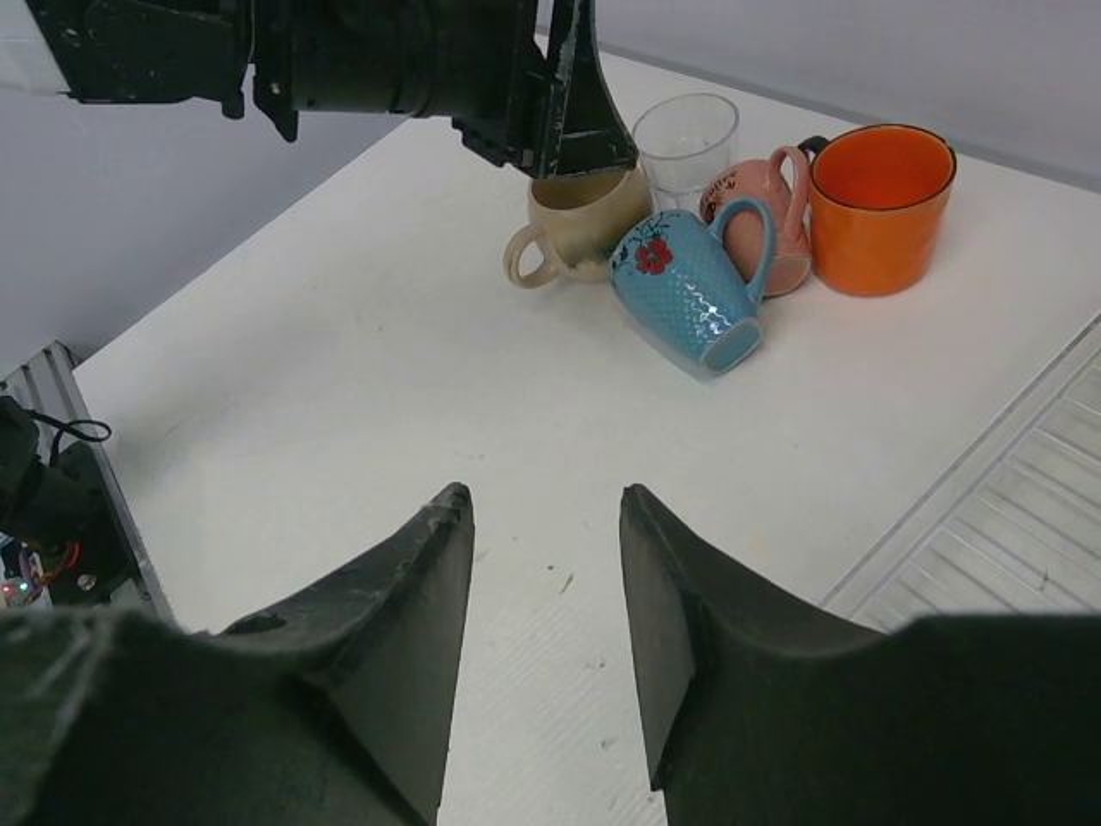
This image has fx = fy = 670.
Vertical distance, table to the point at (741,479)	0.000 meters.
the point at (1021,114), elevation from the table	0.023 meters.
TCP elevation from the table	0.272 meters.
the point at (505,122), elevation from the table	0.217 meters.
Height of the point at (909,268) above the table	0.023 meters.
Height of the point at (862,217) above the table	0.080 meters.
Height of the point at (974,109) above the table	0.018 meters.
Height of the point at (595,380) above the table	0.000 meters.
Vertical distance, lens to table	0.398 meters.
